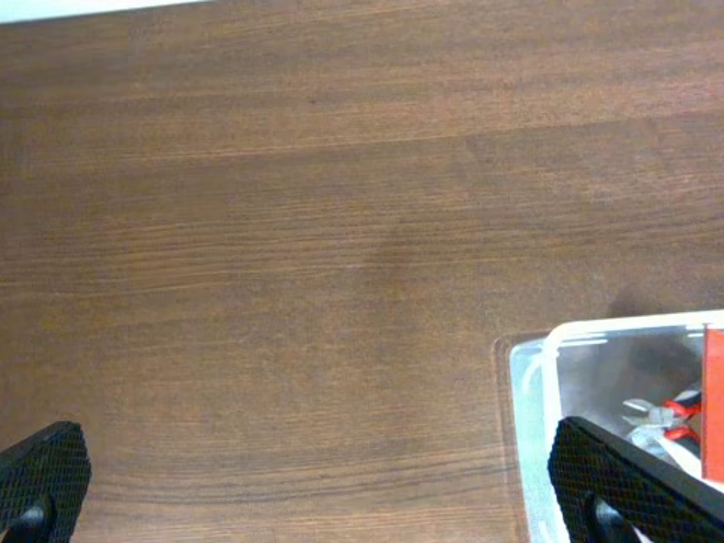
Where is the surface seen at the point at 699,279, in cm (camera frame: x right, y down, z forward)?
(25.7, 0.6, 39.2)

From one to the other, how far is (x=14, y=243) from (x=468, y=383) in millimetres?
382

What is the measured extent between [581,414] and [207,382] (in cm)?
28.0

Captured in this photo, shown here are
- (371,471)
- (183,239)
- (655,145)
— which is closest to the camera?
(371,471)

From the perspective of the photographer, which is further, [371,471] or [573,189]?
[573,189]

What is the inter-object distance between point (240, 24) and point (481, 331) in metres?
0.330

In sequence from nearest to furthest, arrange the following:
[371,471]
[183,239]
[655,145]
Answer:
1. [371,471]
2. [183,239]
3. [655,145]

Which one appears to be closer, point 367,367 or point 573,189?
point 367,367

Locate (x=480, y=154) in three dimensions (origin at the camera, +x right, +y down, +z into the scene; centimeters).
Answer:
(9.5, -9.5, 40.6)

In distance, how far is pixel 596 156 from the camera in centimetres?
40.8

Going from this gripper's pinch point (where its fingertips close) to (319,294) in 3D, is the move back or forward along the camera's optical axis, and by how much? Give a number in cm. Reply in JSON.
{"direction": "forward", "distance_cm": 28.7}

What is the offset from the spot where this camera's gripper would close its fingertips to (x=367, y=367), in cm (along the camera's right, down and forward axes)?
(1.2, 3.9, 27.8)

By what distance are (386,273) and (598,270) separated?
16.3 cm

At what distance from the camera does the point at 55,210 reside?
0.387 metres

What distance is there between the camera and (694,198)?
404 millimetres

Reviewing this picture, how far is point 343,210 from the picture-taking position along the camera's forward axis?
1.293 ft

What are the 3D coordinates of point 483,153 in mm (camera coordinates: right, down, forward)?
(97, -96, 406)

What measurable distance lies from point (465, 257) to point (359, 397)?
0.445ft

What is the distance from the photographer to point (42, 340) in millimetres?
368

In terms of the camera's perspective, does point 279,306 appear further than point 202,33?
No

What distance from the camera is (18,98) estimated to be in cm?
40.4

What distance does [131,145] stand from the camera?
0.399 meters

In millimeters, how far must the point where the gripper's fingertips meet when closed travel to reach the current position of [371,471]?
288

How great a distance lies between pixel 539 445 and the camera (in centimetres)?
36.6

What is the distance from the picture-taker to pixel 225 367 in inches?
14.54

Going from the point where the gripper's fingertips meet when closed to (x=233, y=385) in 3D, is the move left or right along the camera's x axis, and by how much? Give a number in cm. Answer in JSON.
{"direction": "left", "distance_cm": 9.0}

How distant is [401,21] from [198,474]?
40.4cm
